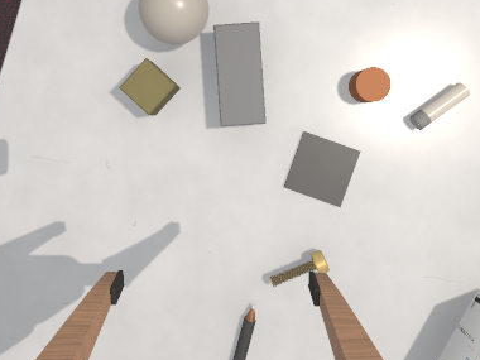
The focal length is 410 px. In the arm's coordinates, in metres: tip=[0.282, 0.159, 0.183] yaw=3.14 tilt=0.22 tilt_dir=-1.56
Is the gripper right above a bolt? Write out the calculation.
Bolt: at (302, 269)
Going straight down, the gripper lands at: (224, 201)
Gap right in the picture ≈ 0.066 m
Gap up in the picture ≈ -0.054 m
Picture right, in the arm's axes = (cos(yaw), sin(yaw)) = (cos(3.14), sin(3.14)) = (-1.000, 0.002)
Picture up, in the arm's axes = (-sin(yaw), cos(yaw)) = (-0.002, -1.000)
Move = gap right · picture right + gap up · picture up = 0.066 · (-1.000, 0.002) + (-0.054) · (-0.002, -1.000) = (-0.066, 0.054) m
New position = tip + move = (0.282, 0.159) + (-0.066, 0.054) = (0.216, 0.213) m
Length of the move = √((-0.066)² + 0.054²) = 0.085 m
Lined up (within 0.02 m)? 0.085 ≥ 0.02, so no
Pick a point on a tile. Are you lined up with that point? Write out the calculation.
Tile: at (321, 168)
Going straight down, the gripper lands at: (224, 201)
Gap right in the picture ≈ 0.084 m
Gap up in the picture ≈ 0.030 m
Picture right, in the arm's axes = (cos(yaw), sin(yaw)) = (cos(3.14), sin(3.14)) = (-1.000, 0.002)
Picture up, in the arm's axes = (-sin(yaw), cos(yaw)) = (-0.002, -1.000)
Move = gap right · picture right + gap up · picture up = 0.084 · (-1.000, 0.002) + 0.030 · (-0.002, -1.000) = (-0.084, -0.030) m
New position = tip + move = (0.282, 0.159) + (-0.084, -0.030) = (0.198, 0.129) m
Length of the move = √((-0.084)² + (-0.030)²) = 0.089 m
Lined up (within 0.02 m)? 0.089 ≥ 0.02, so no
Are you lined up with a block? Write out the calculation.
Block: at (239, 73)
Going straight down, the gripper lands at: (224, 201)
Gap right in the picture ≈ 0.012 m
Gap up in the picture ≈ 0.110 m
Picture right, in the arm's axes = (cos(yaw), sin(yaw)) = (cos(3.14), sin(3.14)) = (-1.000, 0.002)
Picture up, in the arm's axes = (-sin(yaw), cos(yaw)) = (-0.002, -1.000)
Move = gap right · picture right + gap up · picture up = 0.012 · (-1.000, 0.002) + 0.110 · (-0.002, -1.000) = (-0.012, -0.110) m
New position = tip + move = (0.282, 0.159) + (-0.012, -0.110) = (0.270, 0.049) m
Length of the move = √((-0.012)² + (-0.110)²) = 0.111 m
Lined up (within 0.02 m)? 0.111 ≥ 0.02, so no
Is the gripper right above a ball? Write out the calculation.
Ball: at (173, 8)
Going straight down, the gripper lands at: (224, 201)
Gap right in the picture ≈ -0.036 m
Gap up in the picture ≈ 0.155 m
Picture right, in the arm's axes = (cos(yaw), sin(yaw)) = (cos(3.14), sin(3.14)) = (-1.000, 0.002)
Picture up, in the arm's axes = (-sin(yaw), cos(yaw)) = (-0.002, -1.000)
Move = gap right · picture right + gap up · picture up = -0.036 · (-1.000, 0.002) + 0.155 · (-0.002, -1.000) = (0.036, -0.155) m
New position = tip + move = (0.282, 0.159) + (0.036, -0.155) = (0.318, 0.004) m
Length of the move = √(0.036² + (-0.155)²) = 0.159 m
Lined up (within 0.02 m)? 0.159 ≥ 0.02, so no
